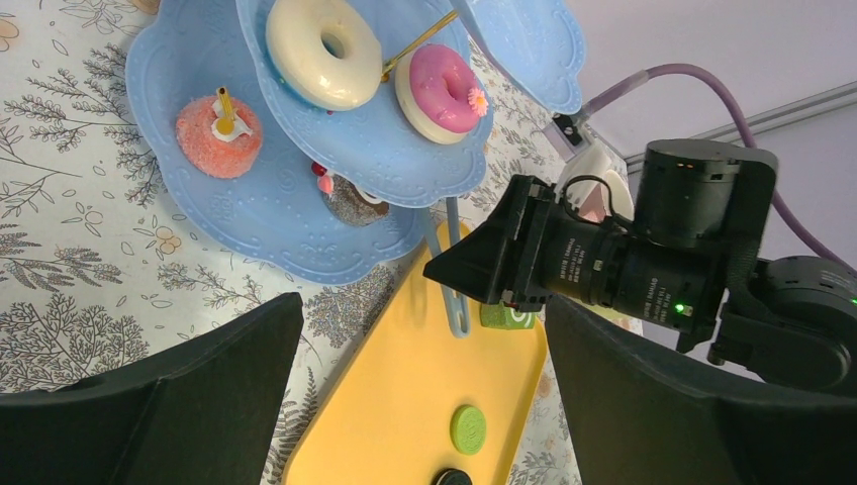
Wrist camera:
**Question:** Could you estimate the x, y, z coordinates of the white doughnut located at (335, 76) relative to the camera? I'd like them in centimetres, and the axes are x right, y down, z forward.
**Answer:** (-4.9, -8.8, 22.3)

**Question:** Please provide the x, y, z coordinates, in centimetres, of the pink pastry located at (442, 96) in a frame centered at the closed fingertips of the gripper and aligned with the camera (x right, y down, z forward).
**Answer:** (1.0, -11.6, 13.0)

